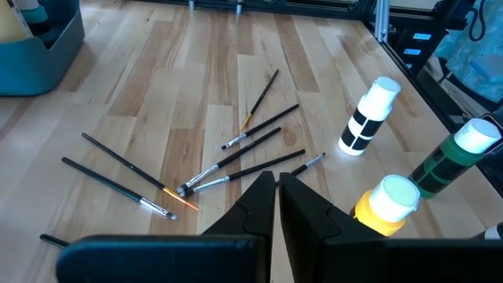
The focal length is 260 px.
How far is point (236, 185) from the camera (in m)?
0.28
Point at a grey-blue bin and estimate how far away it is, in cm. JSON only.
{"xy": [34, 66], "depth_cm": 30.3}
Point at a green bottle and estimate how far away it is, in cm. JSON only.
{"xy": [460, 150], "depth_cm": 24.0}
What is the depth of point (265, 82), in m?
0.41
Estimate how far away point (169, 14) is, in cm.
53.9
